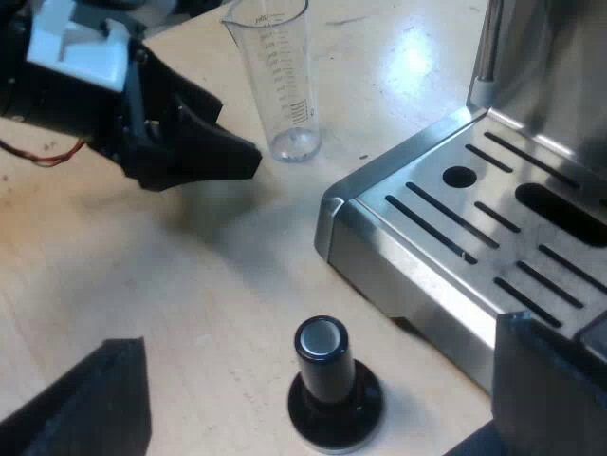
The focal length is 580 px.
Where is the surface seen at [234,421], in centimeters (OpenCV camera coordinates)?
(-4.1, 9.7, 31.0)

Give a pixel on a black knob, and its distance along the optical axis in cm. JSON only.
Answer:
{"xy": [327, 375], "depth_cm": 26.0}

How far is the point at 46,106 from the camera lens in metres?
0.31

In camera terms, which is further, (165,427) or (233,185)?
(233,185)

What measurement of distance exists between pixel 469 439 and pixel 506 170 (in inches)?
9.13

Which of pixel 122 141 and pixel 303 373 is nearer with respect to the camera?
pixel 303 373

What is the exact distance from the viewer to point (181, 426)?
1.025ft

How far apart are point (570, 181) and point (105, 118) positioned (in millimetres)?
261

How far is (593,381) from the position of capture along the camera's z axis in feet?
0.27

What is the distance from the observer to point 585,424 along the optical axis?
82 millimetres

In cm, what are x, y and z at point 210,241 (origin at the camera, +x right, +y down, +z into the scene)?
(-7.0, 0.2, 40.0)

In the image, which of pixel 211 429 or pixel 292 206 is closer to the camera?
pixel 211 429

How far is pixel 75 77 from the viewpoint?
309 millimetres

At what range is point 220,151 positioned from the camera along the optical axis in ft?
1.16

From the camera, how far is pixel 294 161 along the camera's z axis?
444 mm

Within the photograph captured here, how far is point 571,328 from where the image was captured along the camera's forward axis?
0.26 m

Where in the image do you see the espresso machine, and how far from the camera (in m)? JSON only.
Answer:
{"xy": [474, 218], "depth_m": 0.309}

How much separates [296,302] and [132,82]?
0.520 ft

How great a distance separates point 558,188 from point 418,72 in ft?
0.73
